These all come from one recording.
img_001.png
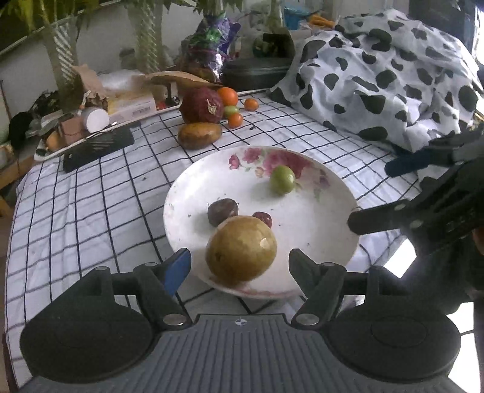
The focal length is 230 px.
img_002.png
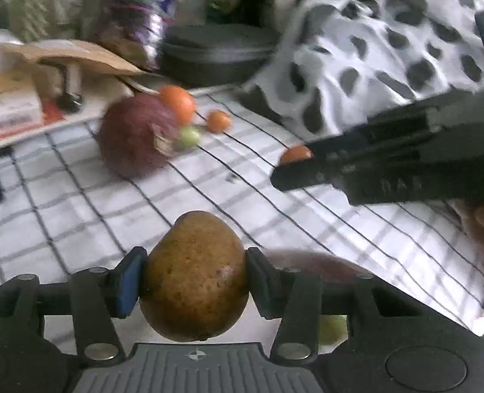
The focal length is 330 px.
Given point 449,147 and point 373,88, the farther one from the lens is point 373,88.
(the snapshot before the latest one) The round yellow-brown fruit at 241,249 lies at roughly fifteen centimetres from the camera.
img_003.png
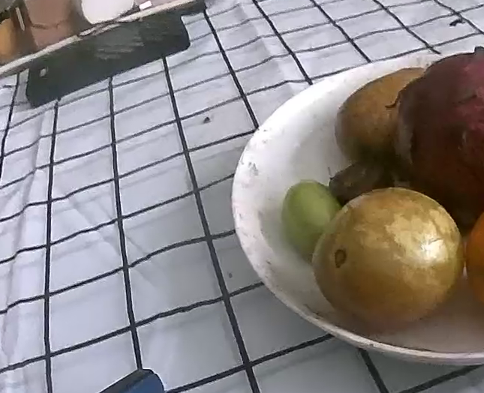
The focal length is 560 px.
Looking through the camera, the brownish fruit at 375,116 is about twenty-seven centimetres away.
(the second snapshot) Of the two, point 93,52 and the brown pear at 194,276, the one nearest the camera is the brown pear at 194,276.
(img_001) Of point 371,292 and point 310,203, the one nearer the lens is point 371,292.
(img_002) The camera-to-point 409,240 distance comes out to thirty-one centimetres.
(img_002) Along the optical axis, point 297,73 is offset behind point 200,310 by thirty-one centimetres.
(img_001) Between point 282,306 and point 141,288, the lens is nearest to point 141,288.
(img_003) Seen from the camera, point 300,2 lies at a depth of forty-eight centimetres.
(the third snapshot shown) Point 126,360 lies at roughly twenty-four centimetres from the camera.
